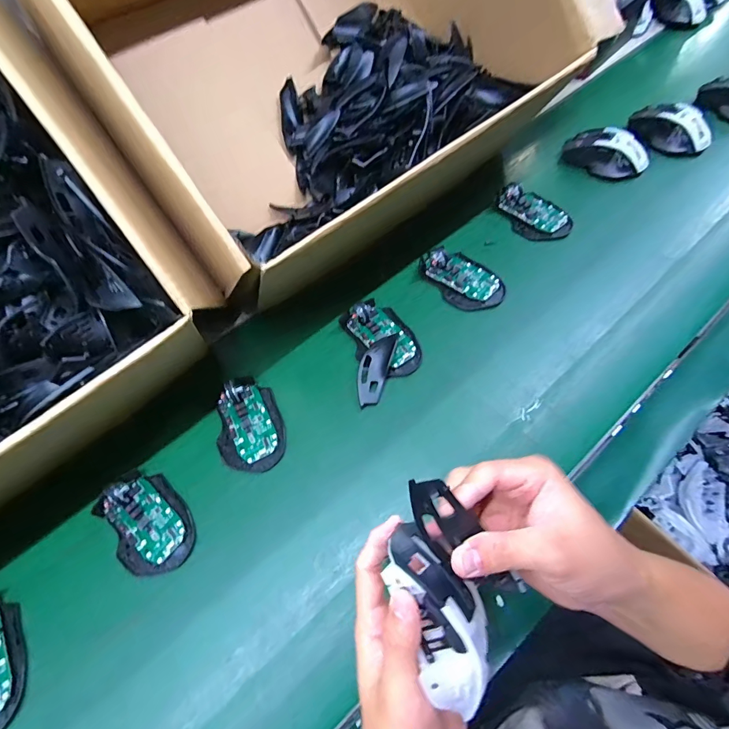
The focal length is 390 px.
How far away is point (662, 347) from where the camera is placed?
0.484 m

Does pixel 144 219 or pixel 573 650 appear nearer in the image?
pixel 144 219

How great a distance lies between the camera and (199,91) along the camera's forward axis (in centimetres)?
51.7

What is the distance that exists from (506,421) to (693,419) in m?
0.192

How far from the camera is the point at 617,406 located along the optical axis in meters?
0.448

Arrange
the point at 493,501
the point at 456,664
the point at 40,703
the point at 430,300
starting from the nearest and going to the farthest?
the point at 456,664
the point at 493,501
the point at 40,703
the point at 430,300

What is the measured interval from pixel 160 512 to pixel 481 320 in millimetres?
423

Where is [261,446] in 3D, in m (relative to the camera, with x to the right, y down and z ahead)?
(-0.111, 0.090, 0.409)

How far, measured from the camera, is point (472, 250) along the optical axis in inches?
21.73

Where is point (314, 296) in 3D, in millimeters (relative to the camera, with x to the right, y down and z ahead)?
(-97, -129, 744)

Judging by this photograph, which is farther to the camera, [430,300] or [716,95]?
[716,95]

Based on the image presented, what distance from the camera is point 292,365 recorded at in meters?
0.478

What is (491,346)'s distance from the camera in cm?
47.2

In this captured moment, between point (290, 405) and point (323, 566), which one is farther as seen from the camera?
point (290, 405)

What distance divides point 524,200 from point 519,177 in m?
0.083

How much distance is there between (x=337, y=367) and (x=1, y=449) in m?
0.314

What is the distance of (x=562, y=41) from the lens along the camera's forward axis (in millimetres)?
505

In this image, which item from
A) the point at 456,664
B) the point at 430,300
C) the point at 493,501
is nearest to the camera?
the point at 456,664

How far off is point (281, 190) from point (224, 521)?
43.5 centimetres

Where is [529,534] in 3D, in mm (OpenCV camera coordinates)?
(97, 101, 229)

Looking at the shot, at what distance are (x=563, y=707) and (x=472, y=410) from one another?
0.260 meters

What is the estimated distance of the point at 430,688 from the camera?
0.218 metres

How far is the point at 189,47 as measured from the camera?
50.8cm
